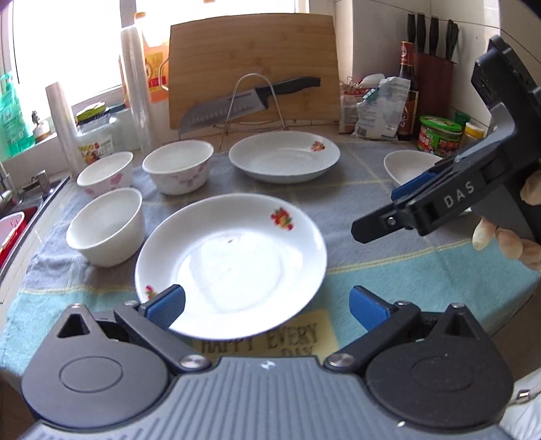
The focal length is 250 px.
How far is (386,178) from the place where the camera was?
15.10 inches

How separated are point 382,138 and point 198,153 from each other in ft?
1.308

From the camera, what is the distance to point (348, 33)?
0.464 meters

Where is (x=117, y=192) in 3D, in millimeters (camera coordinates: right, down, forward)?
(-198, -46, 289)

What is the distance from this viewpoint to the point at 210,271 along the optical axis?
0.815 ft

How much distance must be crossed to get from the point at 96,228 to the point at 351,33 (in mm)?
661

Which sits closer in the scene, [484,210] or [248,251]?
[484,210]

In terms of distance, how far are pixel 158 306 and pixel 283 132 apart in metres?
0.429

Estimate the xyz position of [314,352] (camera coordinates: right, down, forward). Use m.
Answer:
(0.037, 0.100, 0.183)

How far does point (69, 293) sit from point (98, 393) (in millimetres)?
275

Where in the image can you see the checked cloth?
(372, 244)

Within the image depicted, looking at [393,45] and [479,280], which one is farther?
[393,45]

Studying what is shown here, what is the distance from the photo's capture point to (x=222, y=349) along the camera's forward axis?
0.189 meters

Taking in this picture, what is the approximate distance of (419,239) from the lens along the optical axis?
0.273 m

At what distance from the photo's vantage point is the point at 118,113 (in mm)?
487

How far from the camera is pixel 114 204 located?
0.951ft

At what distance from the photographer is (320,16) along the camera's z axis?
392mm

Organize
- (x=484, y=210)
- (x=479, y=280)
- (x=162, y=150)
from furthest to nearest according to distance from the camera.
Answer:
(x=162, y=150) → (x=479, y=280) → (x=484, y=210)
